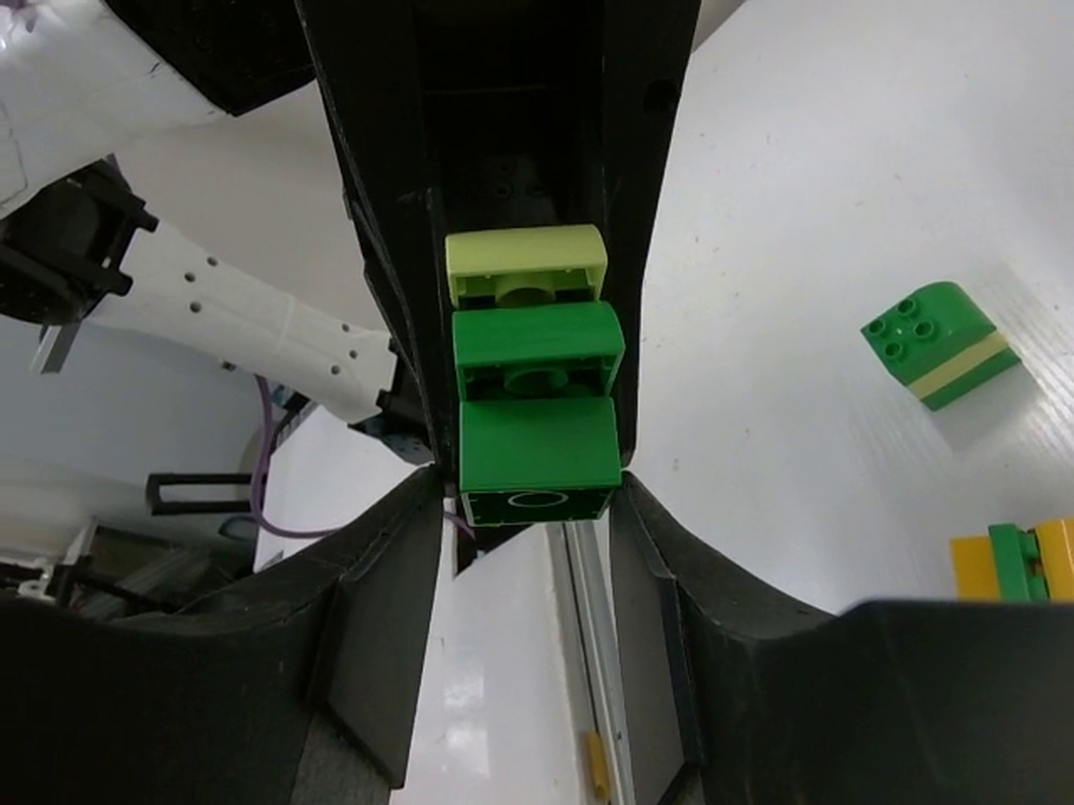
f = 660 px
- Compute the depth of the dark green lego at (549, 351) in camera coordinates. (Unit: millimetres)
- 123 millimetres.
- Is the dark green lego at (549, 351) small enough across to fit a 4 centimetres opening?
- Yes.
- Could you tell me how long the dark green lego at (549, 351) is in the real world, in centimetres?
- 3.1 centimetres.
